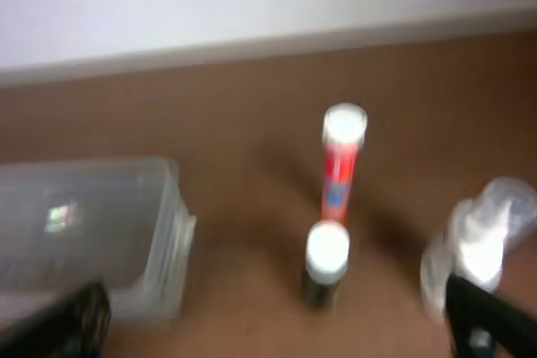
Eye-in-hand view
The container at pixel (60,225) is located 38.7 centimetres from the end effector's fingertips.
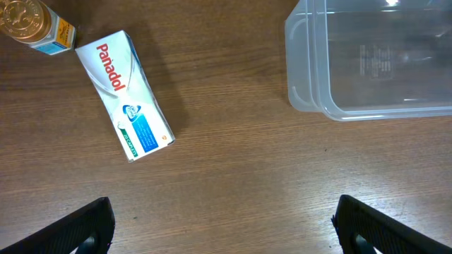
The container at pixel (369,46) is located 28.4 centimetres from the end effector's fingertips.
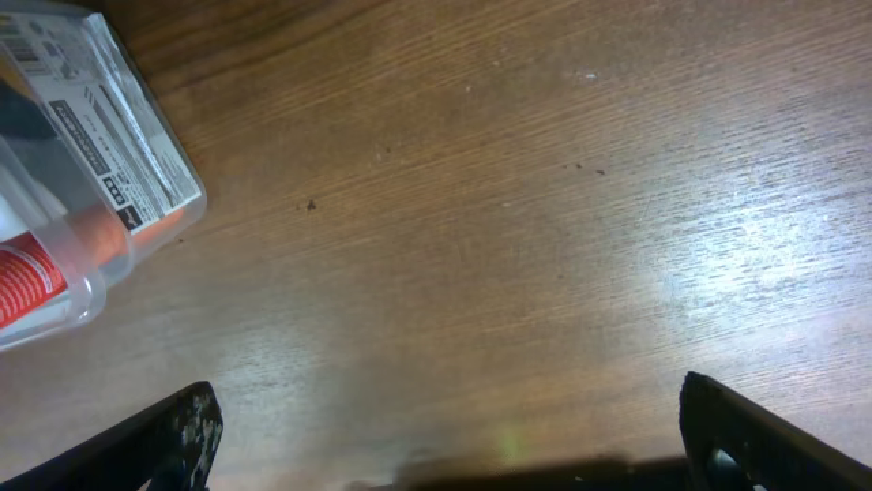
The container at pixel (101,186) is located 16.9 centimetres from the end effector's fingertips.
